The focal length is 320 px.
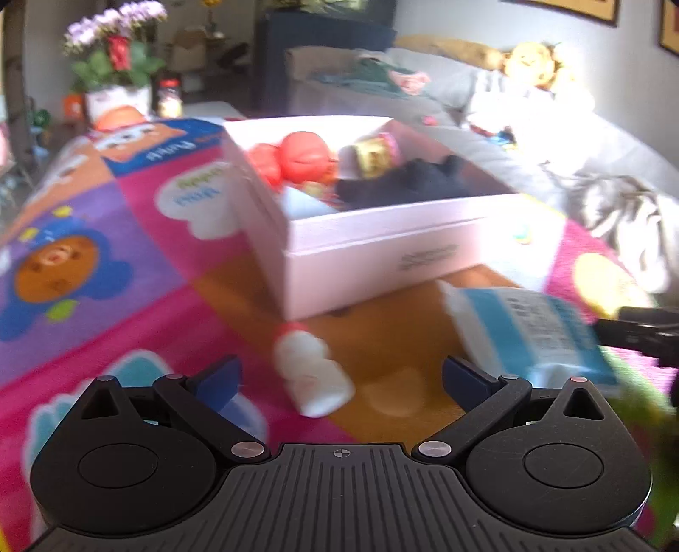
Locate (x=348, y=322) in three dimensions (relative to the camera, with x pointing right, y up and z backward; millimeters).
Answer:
(5, -25, -192)

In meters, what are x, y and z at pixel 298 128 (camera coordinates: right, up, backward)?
(-0.041, 0.154, -0.294)

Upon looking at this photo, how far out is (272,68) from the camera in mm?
1719

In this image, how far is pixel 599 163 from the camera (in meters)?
0.83

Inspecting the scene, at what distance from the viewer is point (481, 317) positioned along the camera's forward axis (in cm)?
15.5

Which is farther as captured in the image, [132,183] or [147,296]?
[132,183]

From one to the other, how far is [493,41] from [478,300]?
6.196ft

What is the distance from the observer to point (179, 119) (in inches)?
16.91

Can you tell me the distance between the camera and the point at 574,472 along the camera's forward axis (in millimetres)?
42

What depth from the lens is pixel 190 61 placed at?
2.63 meters

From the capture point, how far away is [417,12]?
160.0 centimetres

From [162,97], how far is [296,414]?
1.23 meters

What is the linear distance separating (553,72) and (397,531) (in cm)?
168.6

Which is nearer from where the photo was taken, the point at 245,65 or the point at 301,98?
the point at 301,98

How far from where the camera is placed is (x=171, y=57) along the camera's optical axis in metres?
2.54

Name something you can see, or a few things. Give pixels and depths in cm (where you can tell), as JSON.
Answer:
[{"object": "orange toy", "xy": [303, 155], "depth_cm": 25.6}, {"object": "colourful play mat", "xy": [106, 221], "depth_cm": 23.2}, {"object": "pink box", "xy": [382, 259], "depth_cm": 18.5}, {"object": "small white bottle", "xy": [312, 373]}, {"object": "dark cloth", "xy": [407, 182], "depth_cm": 20.8}, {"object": "blue-and-white packet", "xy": [526, 331], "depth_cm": 14.4}]

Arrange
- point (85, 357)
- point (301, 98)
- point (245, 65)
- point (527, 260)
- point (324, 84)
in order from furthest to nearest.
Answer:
point (245, 65) > point (301, 98) > point (324, 84) > point (527, 260) > point (85, 357)

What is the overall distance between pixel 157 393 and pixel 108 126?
81.5 cm
